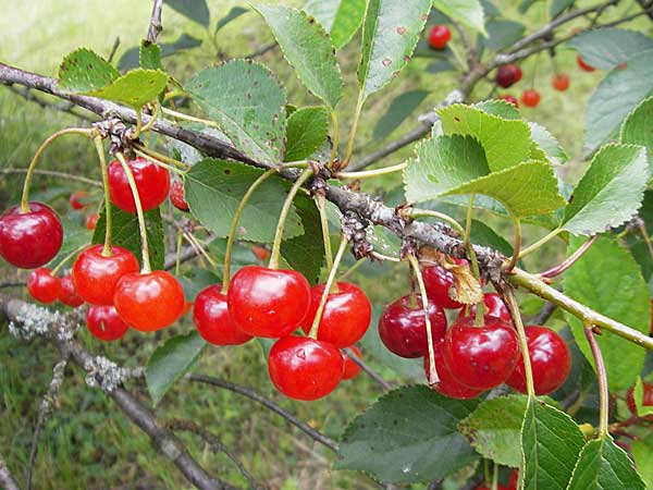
the cherry stem at (427, 319) length	3cm.
viewer distance to the red cherry at (268, 301)	25cm.
distance between the green leaf at (613, 301) and the cherry stem at (427, 319)	9cm.
breadth of the red cherry at (268, 301)	2cm.
